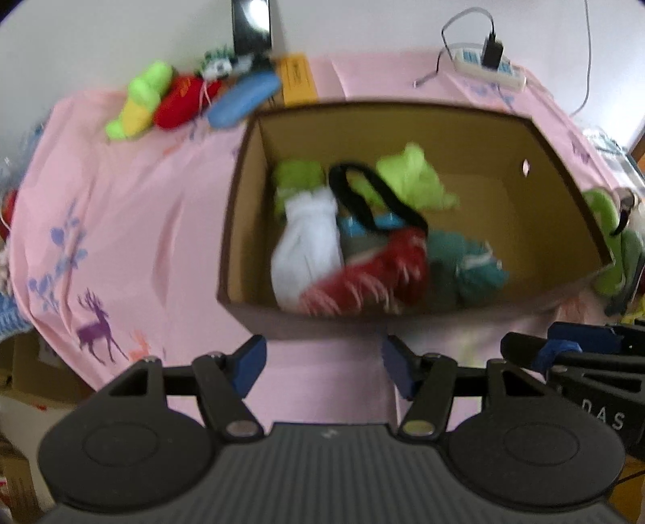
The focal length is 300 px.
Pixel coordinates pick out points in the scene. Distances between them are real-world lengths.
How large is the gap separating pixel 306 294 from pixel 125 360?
339 mm

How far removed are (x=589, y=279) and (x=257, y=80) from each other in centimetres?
52.7

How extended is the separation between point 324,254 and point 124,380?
0.17 meters

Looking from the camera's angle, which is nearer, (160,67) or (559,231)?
(559,231)

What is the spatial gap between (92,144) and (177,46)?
26.6cm

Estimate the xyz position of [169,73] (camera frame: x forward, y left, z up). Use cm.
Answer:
(44.8, 33.5, 39.9)

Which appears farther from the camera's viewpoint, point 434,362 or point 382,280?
point 382,280

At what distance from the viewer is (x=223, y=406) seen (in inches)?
2.66

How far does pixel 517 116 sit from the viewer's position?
0.27 metres

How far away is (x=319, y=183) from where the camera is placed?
12.51 inches

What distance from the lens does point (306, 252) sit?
219mm

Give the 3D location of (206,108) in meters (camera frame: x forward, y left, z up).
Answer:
(0.451, 0.229, 0.289)

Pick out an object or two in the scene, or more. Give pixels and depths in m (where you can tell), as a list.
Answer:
- pink cloth (120, 210): 0.356 m
- orange packet (298, 76): 0.476 m
- brown cardboard box (476, 133): 0.295 m
- white cloth (306, 246): 0.221 m
- black band (363, 201)
- white power strip (505, 77): 0.472 m

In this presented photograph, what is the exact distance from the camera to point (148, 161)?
1.323 feet

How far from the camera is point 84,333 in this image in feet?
1.02

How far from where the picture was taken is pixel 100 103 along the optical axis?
0.44 meters

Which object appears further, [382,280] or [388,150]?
[388,150]

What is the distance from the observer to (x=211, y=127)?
16.37 inches
